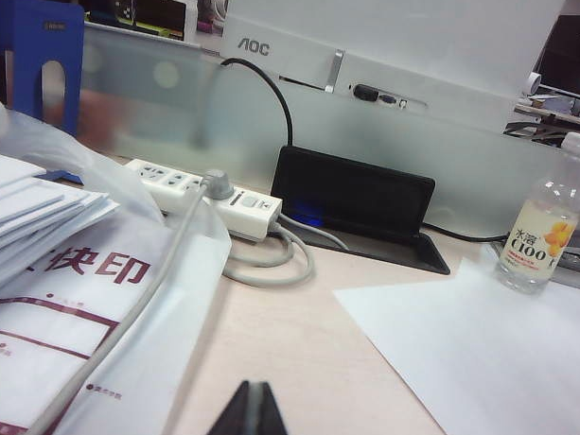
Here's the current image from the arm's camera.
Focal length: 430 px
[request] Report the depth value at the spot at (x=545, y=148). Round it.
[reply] 61 centimeters
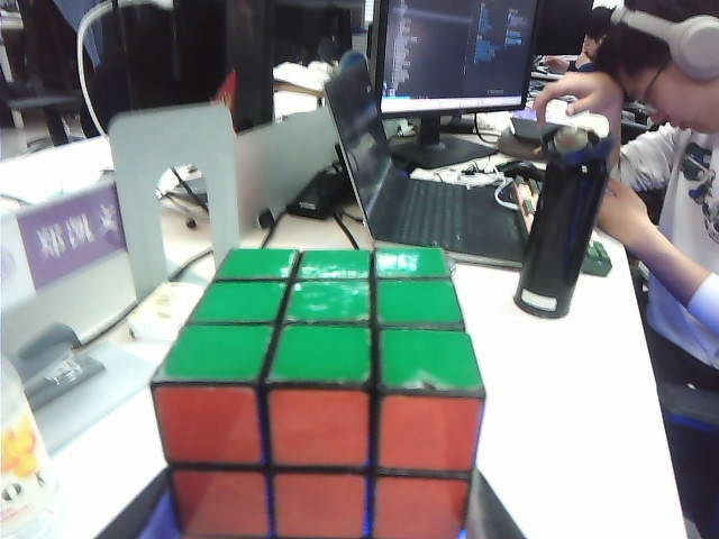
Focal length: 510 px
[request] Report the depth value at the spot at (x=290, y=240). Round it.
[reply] 83 centimeters
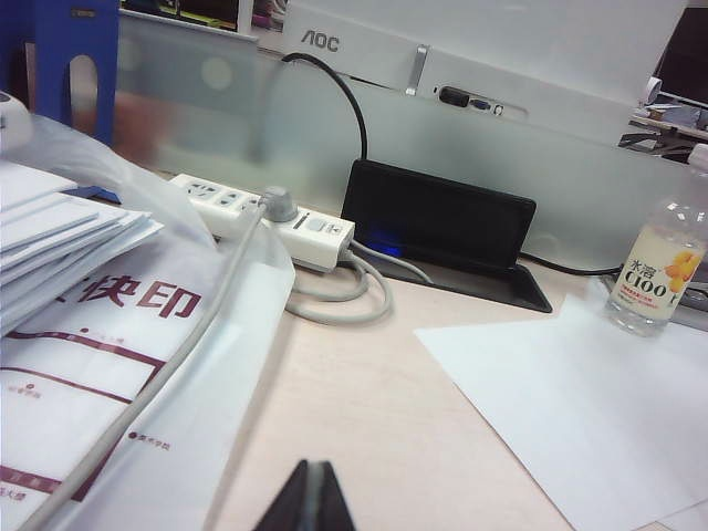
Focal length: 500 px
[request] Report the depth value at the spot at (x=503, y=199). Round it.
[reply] 59 centimeters
